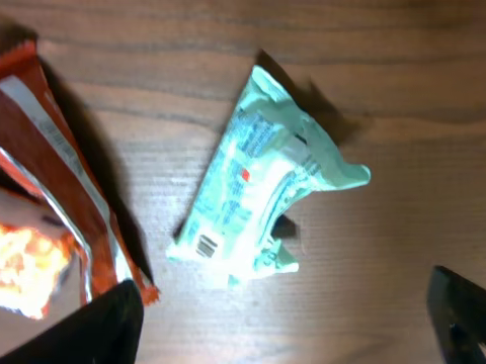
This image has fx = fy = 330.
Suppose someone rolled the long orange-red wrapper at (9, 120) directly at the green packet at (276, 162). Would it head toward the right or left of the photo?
Right

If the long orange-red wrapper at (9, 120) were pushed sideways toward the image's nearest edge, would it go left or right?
Left

